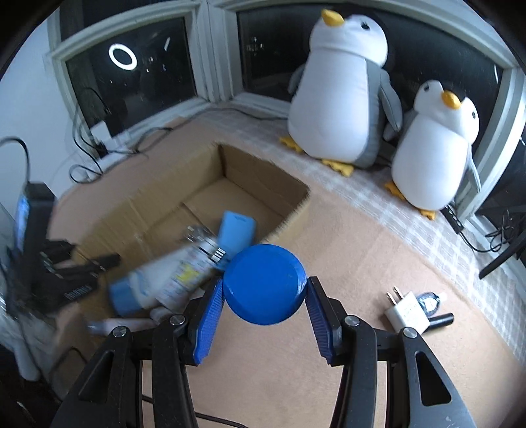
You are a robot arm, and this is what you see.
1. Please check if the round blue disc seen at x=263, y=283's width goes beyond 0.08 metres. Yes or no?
no
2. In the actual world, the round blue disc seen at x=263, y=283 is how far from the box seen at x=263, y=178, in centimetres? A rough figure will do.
My estimate is 17 centimetres.
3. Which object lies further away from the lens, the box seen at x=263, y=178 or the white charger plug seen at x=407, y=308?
Farther: the box
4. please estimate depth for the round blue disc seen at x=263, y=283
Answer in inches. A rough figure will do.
Somewhere near 4 inches.
